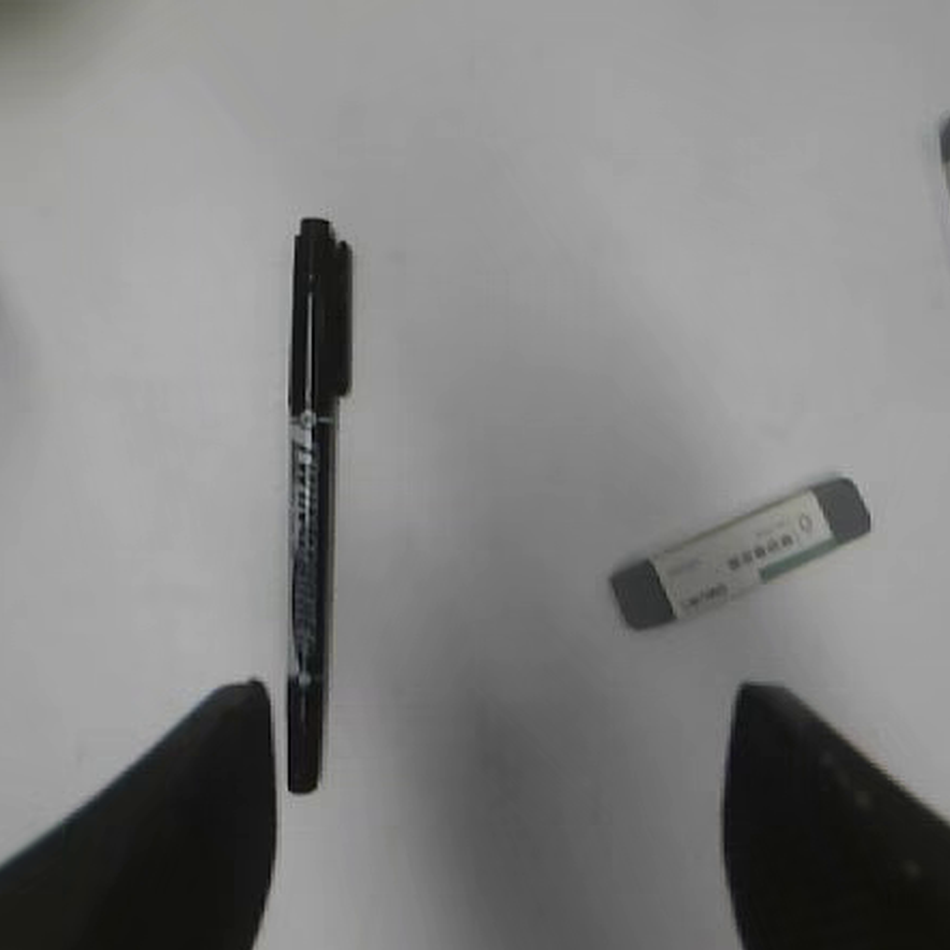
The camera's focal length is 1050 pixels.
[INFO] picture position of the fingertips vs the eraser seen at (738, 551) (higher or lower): Lower.
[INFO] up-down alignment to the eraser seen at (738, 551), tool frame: Down: 0.039 m.
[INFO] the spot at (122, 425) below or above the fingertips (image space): Above.
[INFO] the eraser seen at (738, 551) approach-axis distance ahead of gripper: 0.139 m.
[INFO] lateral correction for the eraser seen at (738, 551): Right.
